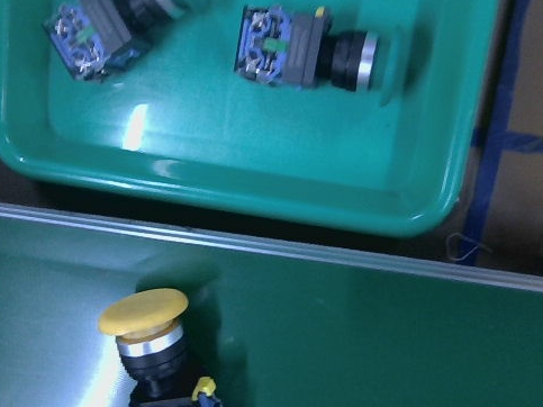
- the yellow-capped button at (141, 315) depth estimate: 21.7 cm.
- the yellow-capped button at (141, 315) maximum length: 3.8 cm.
